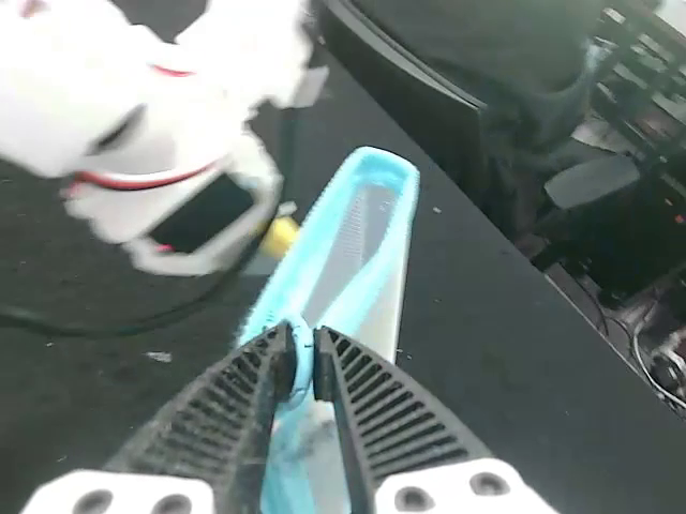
est. distance the surface at column 203, row 397 to the surface at column 517, row 96:
662 mm
lens-to-surface at column 517, row 96 distance:
655 mm
the surface at column 449, row 443 depth (from camera):
88 mm
